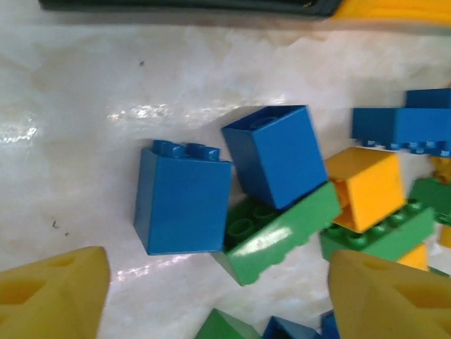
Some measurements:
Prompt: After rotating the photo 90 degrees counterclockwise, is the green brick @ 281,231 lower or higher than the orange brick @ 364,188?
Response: lower

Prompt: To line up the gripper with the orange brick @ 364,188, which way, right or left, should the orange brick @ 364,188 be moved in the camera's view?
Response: left

